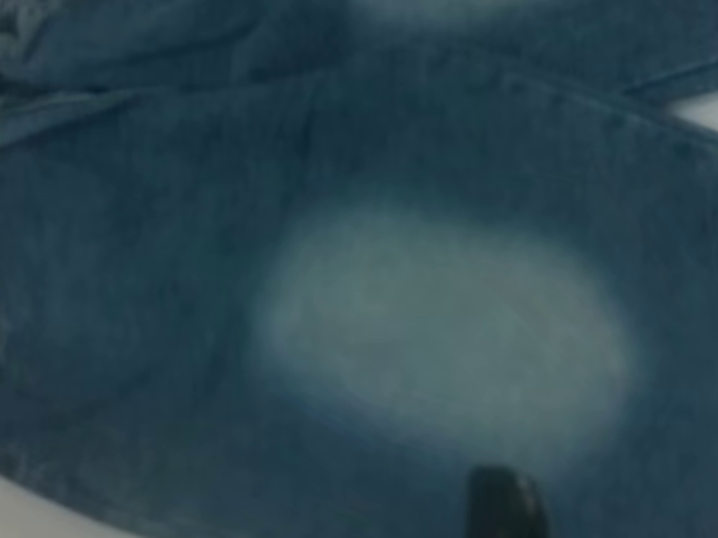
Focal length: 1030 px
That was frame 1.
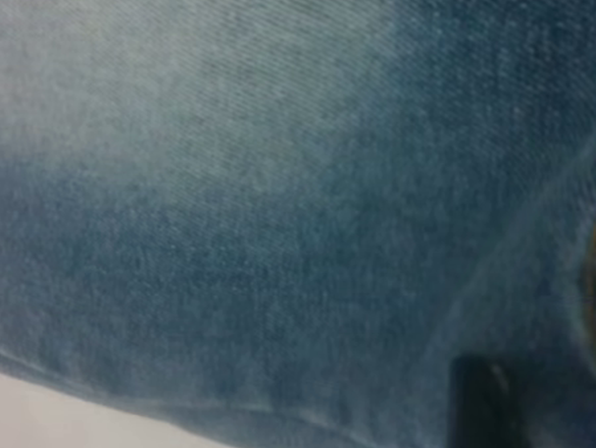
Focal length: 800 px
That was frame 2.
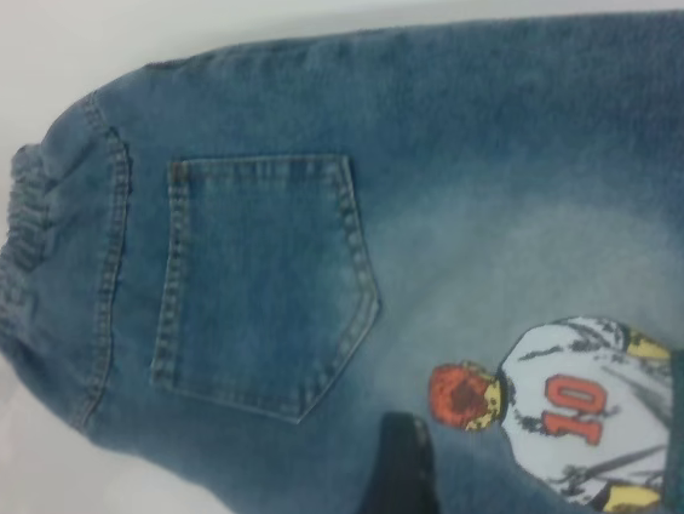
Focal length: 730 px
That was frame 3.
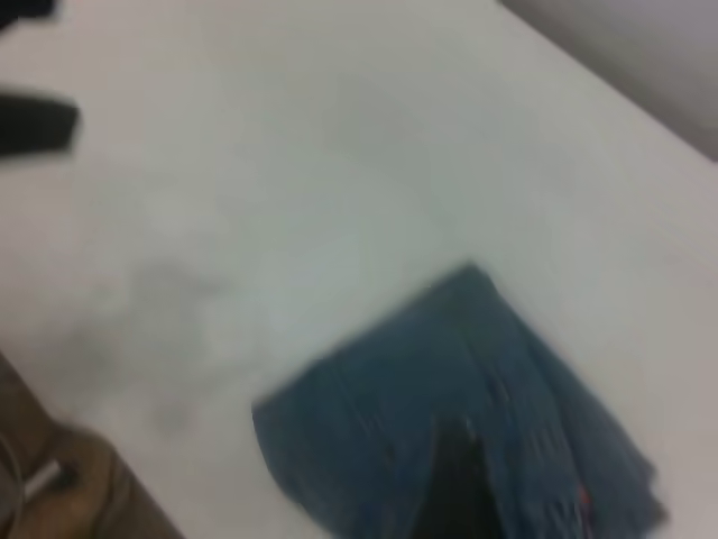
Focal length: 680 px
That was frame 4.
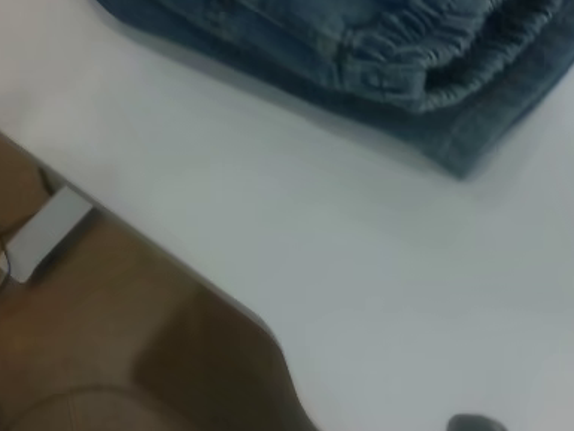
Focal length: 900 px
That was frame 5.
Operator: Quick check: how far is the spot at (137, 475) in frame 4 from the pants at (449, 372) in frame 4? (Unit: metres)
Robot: Approx. 0.270 m
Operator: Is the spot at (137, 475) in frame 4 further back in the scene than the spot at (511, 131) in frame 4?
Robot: No
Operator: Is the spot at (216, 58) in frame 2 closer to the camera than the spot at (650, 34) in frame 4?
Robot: Yes
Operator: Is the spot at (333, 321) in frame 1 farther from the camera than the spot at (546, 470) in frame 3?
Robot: Yes
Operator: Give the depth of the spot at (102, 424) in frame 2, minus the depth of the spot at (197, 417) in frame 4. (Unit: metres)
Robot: -0.354 m
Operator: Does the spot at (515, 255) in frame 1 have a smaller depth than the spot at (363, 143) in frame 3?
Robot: No
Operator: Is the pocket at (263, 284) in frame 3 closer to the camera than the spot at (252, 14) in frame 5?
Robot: Yes
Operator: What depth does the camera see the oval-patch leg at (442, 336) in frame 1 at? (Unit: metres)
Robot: Approx. 0.420 m
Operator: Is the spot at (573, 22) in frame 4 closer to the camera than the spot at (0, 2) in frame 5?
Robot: No
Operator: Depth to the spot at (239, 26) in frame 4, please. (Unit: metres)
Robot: Approx. 0.730 m
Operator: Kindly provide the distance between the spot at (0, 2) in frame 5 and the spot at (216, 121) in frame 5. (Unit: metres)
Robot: Approx. 0.148 m
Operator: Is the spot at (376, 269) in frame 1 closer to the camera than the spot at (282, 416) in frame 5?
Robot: Yes
